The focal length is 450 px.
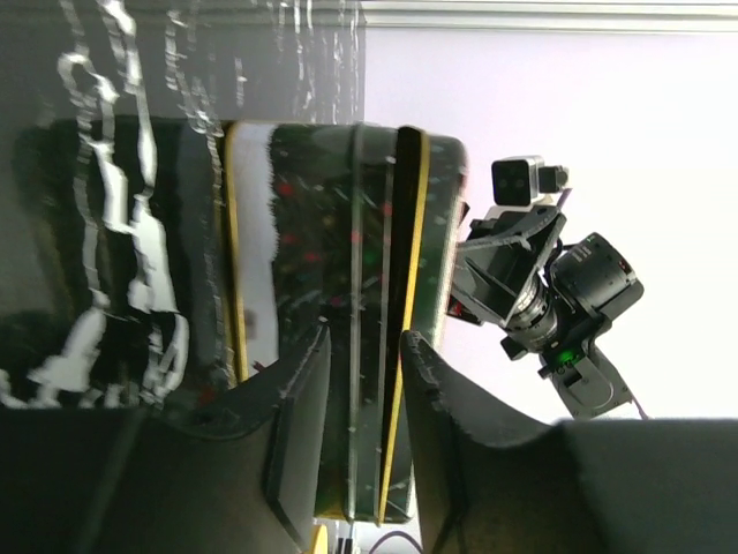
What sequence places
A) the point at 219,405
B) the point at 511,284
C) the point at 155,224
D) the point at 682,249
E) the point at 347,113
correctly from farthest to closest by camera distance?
1. the point at 682,249
2. the point at 347,113
3. the point at 511,284
4. the point at 155,224
5. the point at 219,405

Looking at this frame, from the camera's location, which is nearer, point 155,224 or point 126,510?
point 126,510

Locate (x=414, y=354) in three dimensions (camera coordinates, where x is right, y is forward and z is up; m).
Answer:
(0.011, 0.117, -0.019)

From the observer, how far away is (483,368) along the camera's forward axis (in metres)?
0.799

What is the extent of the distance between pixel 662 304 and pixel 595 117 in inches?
12.55

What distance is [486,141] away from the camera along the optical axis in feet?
2.225

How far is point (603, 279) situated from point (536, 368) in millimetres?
444

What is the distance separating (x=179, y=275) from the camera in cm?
12.2

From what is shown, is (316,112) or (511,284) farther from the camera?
(511,284)

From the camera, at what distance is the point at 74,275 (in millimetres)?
82

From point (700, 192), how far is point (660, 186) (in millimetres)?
58

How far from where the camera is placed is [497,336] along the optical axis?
778mm

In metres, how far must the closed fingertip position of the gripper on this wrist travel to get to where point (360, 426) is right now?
0.046

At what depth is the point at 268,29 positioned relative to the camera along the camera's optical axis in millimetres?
187

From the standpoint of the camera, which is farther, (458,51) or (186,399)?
(458,51)

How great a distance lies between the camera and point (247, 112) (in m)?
0.168

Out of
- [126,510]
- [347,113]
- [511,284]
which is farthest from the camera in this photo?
[347,113]

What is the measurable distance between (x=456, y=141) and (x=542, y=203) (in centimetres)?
28.3

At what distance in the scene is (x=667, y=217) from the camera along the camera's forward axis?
68.6 centimetres

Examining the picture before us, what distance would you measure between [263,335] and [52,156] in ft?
0.332

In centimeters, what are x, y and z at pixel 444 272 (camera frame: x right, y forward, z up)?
(2.4, 14.7, 0.3)

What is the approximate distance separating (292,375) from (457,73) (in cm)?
65.6

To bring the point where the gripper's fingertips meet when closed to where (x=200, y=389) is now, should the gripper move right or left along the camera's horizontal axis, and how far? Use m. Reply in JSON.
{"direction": "left", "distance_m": 0.051}

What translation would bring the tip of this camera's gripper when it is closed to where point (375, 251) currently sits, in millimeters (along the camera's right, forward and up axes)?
(3, 3, 29)

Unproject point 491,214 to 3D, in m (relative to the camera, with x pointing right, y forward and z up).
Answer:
(0.112, 0.417, 0.062)

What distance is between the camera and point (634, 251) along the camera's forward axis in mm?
706

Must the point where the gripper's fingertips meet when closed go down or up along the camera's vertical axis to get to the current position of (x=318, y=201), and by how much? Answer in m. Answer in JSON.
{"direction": "up", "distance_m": 0.045}
